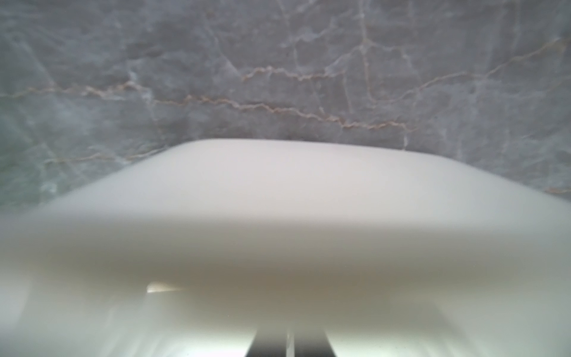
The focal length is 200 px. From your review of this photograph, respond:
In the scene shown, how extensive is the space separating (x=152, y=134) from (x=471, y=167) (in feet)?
0.402

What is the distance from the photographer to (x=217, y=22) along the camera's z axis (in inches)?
2.37

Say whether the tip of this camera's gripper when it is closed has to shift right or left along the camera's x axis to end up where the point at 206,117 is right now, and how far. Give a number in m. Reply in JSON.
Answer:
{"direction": "left", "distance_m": 0.028}

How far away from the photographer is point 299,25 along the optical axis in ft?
0.198

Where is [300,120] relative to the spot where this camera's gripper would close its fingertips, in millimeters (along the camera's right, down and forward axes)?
(5, -67, -24)

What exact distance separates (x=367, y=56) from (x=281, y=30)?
2.8 cm

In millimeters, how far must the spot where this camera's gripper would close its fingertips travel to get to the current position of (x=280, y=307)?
21

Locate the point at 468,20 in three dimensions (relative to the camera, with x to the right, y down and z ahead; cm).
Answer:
(5.4, -4.3, 6.0)

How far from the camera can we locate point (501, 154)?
0.249ft

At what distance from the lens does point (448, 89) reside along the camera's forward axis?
2.64 inches

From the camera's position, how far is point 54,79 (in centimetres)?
6.6

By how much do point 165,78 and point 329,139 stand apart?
0.059 m

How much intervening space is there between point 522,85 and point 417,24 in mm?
43

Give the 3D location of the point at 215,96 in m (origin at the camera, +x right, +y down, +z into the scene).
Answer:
(-0.025, -0.024, 0.068)

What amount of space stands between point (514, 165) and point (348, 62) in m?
0.076

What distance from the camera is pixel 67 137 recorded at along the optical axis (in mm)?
73

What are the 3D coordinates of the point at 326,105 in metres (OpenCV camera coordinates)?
(0.013, -0.021, 0.069)

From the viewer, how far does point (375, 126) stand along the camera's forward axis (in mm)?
72

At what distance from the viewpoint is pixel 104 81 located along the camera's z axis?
0.066 m

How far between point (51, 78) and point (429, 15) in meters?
0.121

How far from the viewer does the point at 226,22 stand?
0.060 m
